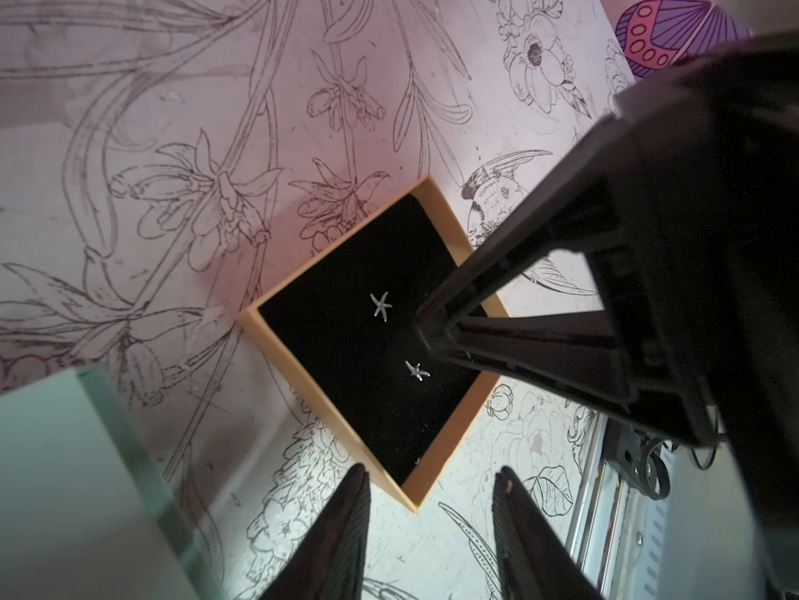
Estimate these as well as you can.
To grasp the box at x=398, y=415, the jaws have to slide left.
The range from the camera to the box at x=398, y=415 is 13.9 centimetres.
